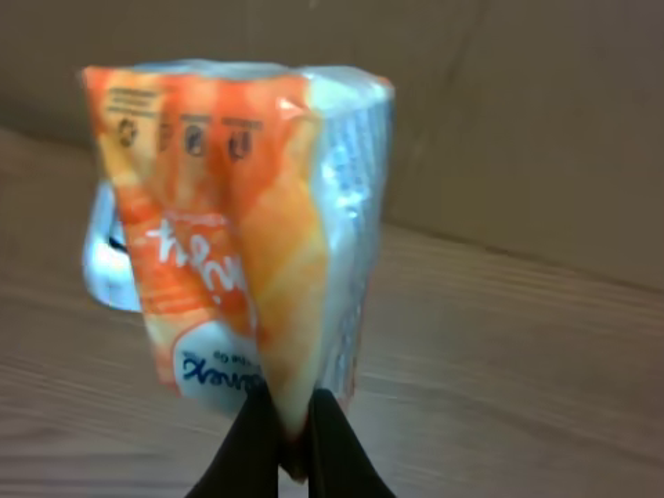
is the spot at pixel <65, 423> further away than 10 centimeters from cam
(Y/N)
Y
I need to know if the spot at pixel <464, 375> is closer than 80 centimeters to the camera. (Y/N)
Y
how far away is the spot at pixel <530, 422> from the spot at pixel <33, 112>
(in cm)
roughly 56.0 centimeters
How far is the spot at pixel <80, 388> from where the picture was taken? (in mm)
roughly 348 millimeters
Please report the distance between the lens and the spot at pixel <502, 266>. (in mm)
roughly 461 millimeters
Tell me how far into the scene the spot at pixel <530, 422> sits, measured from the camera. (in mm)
roughly 396 millimeters
